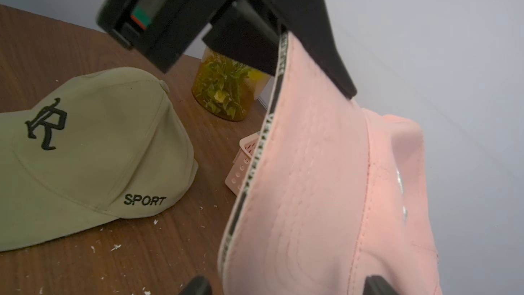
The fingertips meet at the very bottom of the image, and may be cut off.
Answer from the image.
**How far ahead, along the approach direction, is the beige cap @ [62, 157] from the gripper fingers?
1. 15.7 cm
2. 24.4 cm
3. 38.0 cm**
1

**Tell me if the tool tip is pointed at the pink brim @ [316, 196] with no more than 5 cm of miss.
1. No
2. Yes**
2

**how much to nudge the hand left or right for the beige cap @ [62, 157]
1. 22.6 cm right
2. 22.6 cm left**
2

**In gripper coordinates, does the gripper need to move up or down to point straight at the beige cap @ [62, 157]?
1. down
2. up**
1

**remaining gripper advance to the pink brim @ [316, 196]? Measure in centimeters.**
2.3 cm

